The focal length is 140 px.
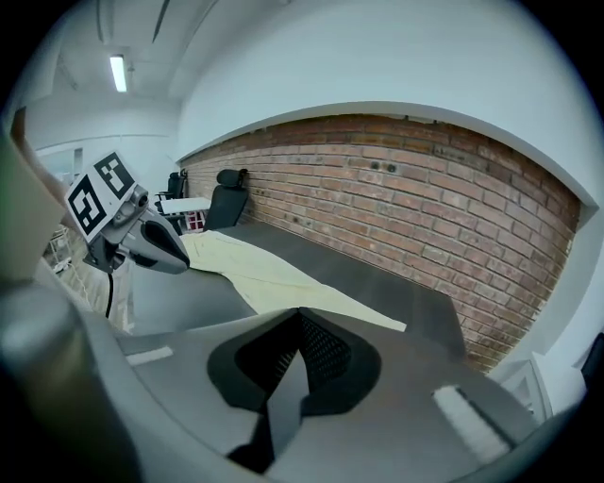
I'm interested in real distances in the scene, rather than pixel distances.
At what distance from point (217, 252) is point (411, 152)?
2.939ft

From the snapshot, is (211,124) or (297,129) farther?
(211,124)

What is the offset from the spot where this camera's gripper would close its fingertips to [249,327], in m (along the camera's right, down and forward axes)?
(-0.022, -0.001, -0.034)

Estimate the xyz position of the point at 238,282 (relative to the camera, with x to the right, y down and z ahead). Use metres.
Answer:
(-0.189, 0.137, 0.407)

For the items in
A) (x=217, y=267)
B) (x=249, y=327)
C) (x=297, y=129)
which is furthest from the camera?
(x=297, y=129)

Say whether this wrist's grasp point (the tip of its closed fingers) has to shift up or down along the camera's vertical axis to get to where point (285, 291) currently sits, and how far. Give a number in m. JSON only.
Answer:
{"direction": "down", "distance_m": 0.107}

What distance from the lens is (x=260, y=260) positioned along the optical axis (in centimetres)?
54.6

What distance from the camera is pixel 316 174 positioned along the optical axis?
72.6cm

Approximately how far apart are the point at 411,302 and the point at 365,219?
39.2 centimetres

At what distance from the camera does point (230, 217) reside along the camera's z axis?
101.2cm

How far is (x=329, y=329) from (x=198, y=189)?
2.636 metres

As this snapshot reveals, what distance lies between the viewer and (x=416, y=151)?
42.6 centimetres

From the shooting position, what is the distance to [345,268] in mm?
580

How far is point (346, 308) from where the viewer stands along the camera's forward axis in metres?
0.370

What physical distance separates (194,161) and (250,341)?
9.757 feet

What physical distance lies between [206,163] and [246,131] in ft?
3.853

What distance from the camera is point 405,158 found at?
1.518 ft

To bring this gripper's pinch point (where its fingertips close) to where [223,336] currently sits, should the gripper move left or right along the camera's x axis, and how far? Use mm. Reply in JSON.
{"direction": "left", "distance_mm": 32}

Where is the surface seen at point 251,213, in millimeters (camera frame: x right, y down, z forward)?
(-400, -200, 1138)

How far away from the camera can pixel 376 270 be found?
58.9cm

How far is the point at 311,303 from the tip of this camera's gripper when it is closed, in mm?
303

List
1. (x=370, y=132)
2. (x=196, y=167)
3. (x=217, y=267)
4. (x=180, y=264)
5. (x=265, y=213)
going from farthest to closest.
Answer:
(x=196, y=167)
(x=265, y=213)
(x=370, y=132)
(x=217, y=267)
(x=180, y=264)

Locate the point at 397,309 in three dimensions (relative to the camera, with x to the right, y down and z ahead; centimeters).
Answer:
(30.8, 22.7, 37.1)

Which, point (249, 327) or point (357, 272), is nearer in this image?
point (249, 327)

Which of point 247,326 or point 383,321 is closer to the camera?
point 247,326

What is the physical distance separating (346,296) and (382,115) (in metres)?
0.745

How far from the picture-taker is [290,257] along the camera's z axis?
0.611m
